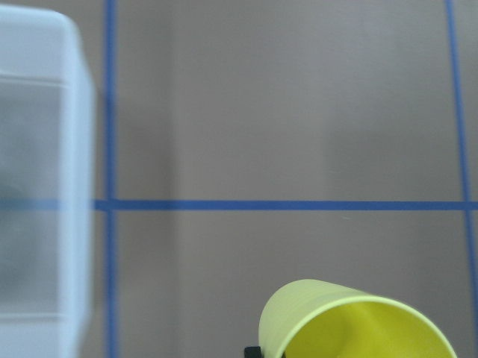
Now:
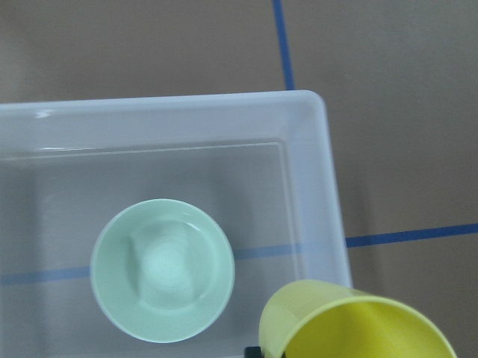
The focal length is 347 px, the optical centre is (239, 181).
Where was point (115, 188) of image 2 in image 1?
out of view
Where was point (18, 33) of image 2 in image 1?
out of view
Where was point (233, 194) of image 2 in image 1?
out of view
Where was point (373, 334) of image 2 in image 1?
moved
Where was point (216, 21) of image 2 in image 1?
out of view
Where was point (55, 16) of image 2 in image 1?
out of view
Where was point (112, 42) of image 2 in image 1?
out of view
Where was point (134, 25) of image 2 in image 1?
out of view
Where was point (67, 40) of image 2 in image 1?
out of view
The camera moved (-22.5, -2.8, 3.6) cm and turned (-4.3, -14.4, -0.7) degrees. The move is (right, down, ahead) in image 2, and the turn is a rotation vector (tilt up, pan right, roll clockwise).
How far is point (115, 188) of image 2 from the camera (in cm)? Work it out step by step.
In image 1: out of view, so can't triangulate
Depth by eye ~ 32.7 cm
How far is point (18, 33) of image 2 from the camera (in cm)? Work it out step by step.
In image 1: out of view, so can't triangulate
Depth by eye ~ 33.9 cm
